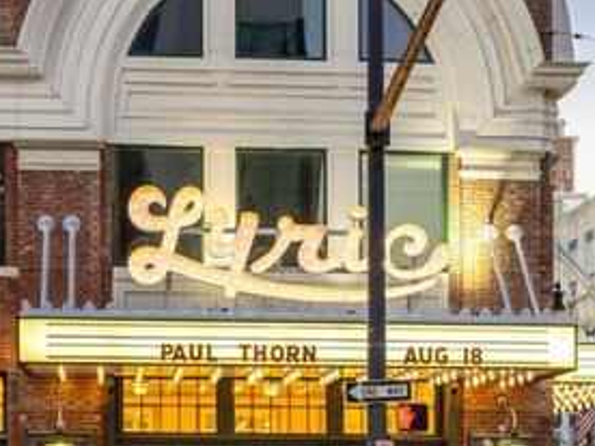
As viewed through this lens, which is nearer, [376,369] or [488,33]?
[376,369]

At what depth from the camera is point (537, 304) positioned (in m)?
33.1

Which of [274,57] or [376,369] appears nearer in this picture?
[376,369]

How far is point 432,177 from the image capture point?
1318 inches

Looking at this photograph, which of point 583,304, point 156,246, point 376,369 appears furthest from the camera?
point 583,304

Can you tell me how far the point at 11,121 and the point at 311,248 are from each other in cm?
511

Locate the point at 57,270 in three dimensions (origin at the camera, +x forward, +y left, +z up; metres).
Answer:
(32.23, 3.72, -0.73)

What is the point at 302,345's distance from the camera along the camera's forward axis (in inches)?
1204

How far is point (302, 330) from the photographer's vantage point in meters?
30.7

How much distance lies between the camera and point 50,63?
107 feet

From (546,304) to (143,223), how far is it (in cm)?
678

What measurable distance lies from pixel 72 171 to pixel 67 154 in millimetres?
288

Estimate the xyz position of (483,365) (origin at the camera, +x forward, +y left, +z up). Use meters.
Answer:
(30.80, -2.78, -2.12)

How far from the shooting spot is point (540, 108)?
109ft

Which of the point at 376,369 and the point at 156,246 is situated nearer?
the point at 376,369

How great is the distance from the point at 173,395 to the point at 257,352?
319cm

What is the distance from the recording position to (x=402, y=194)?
33432mm

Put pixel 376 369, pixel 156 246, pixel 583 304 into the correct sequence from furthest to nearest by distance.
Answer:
pixel 583 304
pixel 156 246
pixel 376 369

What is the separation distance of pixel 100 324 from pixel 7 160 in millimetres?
3868

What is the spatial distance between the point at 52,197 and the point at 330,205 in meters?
4.42

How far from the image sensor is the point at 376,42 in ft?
89.8

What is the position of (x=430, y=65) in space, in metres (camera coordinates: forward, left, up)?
(33.54, -2.15, 2.55)

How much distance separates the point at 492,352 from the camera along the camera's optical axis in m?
30.8
